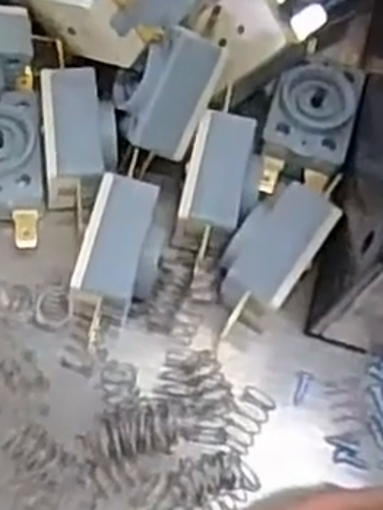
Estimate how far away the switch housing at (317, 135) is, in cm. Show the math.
Opposite edges: (305, 61), (272, 191)
Real size ≈ 4.2 cm
Size in pixels = √((305 - 272)² + (191 - 61)²) = 134 px
Focal length ≈ 960 px
Distance from the camera = focal length × real size / size in pixels = 960 × 4.2 / 134 = 30.1 cm
